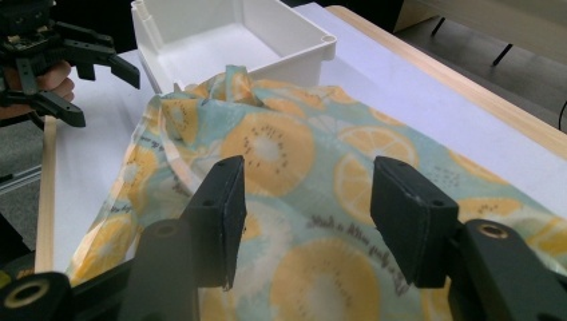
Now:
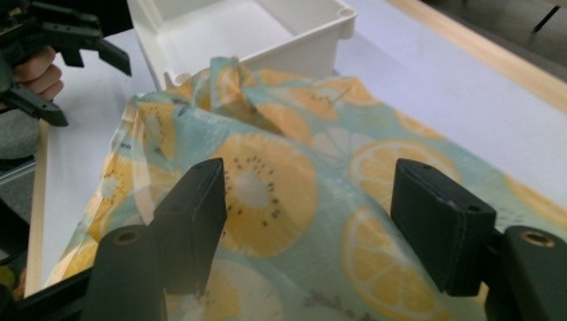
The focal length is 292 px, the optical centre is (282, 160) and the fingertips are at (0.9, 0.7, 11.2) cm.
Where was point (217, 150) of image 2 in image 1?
[237, 125]
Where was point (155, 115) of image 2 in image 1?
[180, 107]
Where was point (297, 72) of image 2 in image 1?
[290, 82]
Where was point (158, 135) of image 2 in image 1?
[181, 124]
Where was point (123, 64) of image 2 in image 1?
[133, 78]
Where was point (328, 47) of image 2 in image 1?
[313, 66]
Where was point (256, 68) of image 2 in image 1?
[255, 79]
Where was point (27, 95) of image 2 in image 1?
[53, 98]
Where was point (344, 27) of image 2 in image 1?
[327, 50]
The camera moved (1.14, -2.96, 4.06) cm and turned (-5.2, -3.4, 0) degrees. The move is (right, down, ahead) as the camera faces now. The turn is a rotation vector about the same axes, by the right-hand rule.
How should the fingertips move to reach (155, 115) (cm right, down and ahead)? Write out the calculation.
Same point in image 1: (180, 107)
Lens distortion: small
With the camera's turn undone = (180, 107) rotated by (5.2, 3.4, 0) degrees = (197, 80)
Parallax in x = 197 − 155 = 42 px
Pixels from centre = 197 − 282 = -85 px
Depth = (focal length × move right − pixels from centre × move ahead) / parallax = (292 × 1.14 − (-85) × 4.06) / 42 = (332.88 − (-345.1)) / 42 = 677.98 / 42 = 16.1 cm
Right of the camera = (x − centre x) × depth / focal length = (155 − 282) × 16.1 / 292 = -7.0 cm
Down from the camera = (y − centre y) × depth / focal length = (115 − 160) × 16.1 / 292 = -2.5 cm
From the fingertips = (right, down, depth) − fingertips = (-7.0, -2.5, 16.1) − (0.9, 0.7, 11.2) = (-7.9, -3.2, 4.9) cm
Between the fingers? no
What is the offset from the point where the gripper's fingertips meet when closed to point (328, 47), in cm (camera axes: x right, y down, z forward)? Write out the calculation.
Same point in image 1: (313, 66)
Lens distortion: small
With the camera's turn undone = (313, 66) rotated by (5.2, 3.4, 0) degrees = (332, 35)
Parallax in y = 35 − 47 = -12 px
Pixels from centre = 35 − 160 = -125 px
Depth = (focal length × move down − pixels from centre × move ahead) / parallax = (292 × (-2.96) − (-125) × 4.06) / (-12) = (-864.32 − (-507.5)) / (-12) = -356.82 / (-12) = 29.7 cm
Right of the camera = (x − centre x) × depth / focal length = (328 − 282) × 29.7 / 292 = 4.7 cm
Down from the camera = (y − centre y) × depth / focal length = (47 − 160) × 29.7 / 292 = -11.5 cm
From the fingertips = (right, down, depth) − fingertips = (4.7, -11.5, 29.7) − (0.9, 0.7, 11.2) = (3.8, -12.2, 18.5) cm
Between the fingers? no
